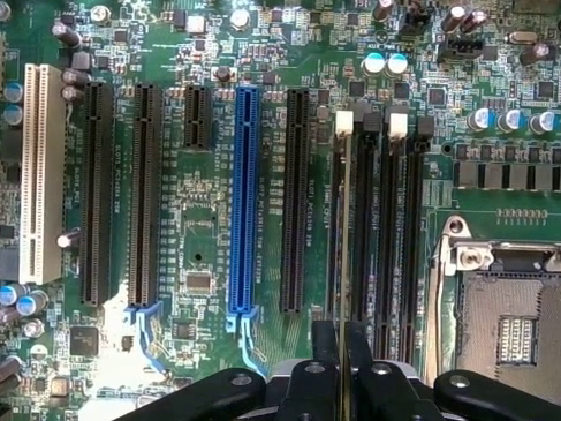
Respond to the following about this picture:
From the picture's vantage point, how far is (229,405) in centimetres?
9.5

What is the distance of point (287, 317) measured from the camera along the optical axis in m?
0.193

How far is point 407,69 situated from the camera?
0.608ft

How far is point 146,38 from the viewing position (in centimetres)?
19.0

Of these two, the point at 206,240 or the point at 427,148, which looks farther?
the point at 206,240

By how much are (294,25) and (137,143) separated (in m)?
0.080

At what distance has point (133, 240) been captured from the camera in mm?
185

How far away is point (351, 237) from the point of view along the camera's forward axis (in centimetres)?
18.8

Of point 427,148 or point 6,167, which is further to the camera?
point 6,167

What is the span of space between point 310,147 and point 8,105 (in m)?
0.128

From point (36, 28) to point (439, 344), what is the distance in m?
0.208

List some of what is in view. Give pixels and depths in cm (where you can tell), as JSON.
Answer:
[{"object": "ram", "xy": [345, 227]}, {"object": "empty CPU socket", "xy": [522, 318], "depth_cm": 18.6}, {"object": "white latch", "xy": [342, 121], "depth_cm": 16.9}]

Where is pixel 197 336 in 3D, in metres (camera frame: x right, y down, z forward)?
(-0.035, 0.053, 0.195)

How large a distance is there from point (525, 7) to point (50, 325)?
240 millimetres

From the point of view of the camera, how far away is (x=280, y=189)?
0.625 feet

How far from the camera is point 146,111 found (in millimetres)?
183

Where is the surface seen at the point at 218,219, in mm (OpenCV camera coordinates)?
(-26, 4, 192)
